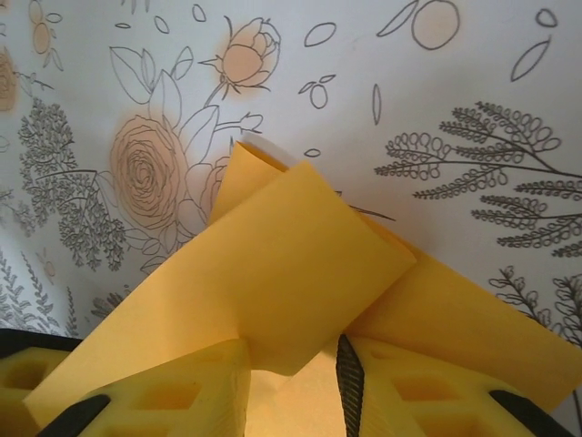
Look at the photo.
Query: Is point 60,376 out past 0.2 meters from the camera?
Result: No
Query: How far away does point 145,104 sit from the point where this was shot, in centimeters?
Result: 11.7 centimeters
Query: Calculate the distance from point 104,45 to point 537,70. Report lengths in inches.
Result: 5.1 inches
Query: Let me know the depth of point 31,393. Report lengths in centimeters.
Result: 10.2 centimeters
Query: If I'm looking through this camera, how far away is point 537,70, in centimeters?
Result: 6.3 centimeters
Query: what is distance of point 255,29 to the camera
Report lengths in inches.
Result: 3.6 inches
